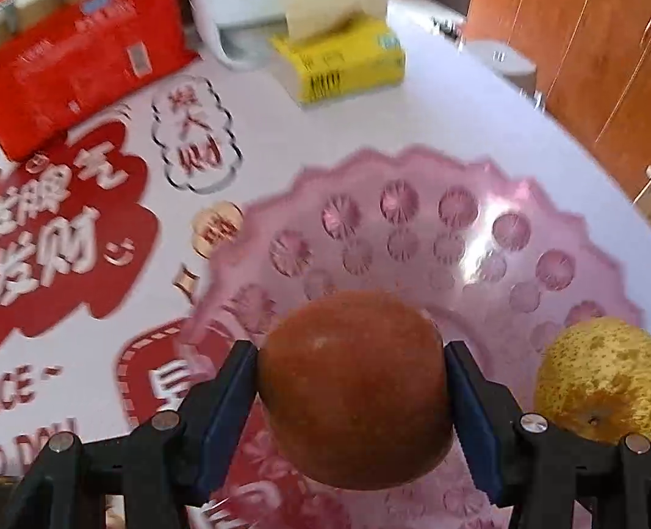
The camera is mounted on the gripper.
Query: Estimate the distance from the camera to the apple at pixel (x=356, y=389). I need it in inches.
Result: 3.7
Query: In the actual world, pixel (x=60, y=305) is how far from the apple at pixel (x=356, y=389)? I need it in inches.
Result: 11.2
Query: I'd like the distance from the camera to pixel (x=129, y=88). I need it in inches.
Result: 15.7
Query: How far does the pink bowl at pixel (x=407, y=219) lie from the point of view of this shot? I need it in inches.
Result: 10.2
